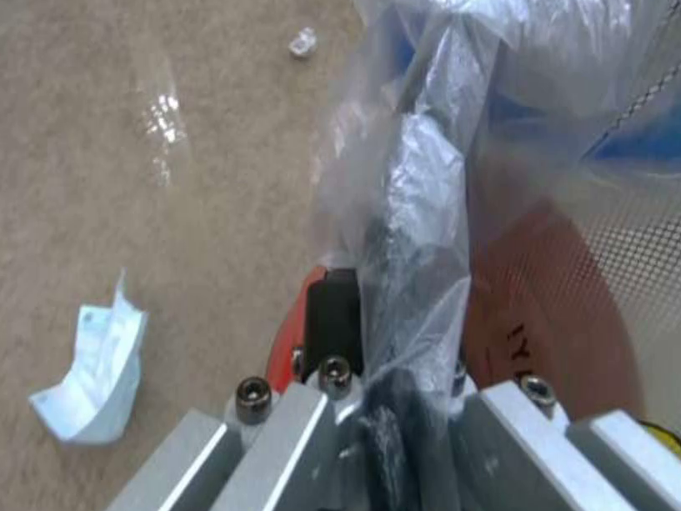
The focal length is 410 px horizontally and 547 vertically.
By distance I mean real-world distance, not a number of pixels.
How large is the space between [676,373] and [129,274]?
0.433m

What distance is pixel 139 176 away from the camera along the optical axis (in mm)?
441

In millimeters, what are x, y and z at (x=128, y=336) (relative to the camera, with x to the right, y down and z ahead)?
(-180, 52, 339)

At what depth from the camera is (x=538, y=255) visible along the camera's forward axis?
222mm

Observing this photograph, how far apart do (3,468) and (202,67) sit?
372mm

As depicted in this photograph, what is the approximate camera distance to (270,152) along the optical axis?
19.03 inches

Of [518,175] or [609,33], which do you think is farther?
[518,175]

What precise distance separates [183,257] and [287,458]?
0.390 meters

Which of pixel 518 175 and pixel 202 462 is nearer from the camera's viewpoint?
pixel 202 462

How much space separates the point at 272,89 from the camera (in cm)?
50.9

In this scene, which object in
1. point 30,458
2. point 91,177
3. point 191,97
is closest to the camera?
point 30,458

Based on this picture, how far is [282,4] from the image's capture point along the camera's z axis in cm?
54.7

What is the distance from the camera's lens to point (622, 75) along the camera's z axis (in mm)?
150

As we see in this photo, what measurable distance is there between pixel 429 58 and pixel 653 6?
9.5cm

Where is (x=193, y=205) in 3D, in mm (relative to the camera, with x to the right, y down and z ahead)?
(-162, -41, 446)

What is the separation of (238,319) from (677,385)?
350 mm

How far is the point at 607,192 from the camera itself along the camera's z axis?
0.661ft

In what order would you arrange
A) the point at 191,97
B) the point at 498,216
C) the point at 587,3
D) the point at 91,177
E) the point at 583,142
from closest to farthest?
the point at 587,3 → the point at 583,142 → the point at 498,216 → the point at 91,177 → the point at 191,97

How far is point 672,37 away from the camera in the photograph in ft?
0.522

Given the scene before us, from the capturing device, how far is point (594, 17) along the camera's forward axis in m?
0.135

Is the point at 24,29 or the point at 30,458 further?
the point at 24,29

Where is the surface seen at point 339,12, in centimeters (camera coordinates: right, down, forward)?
(-0.1, -24.9, 56.5)

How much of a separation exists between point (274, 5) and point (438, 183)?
0.509 meters
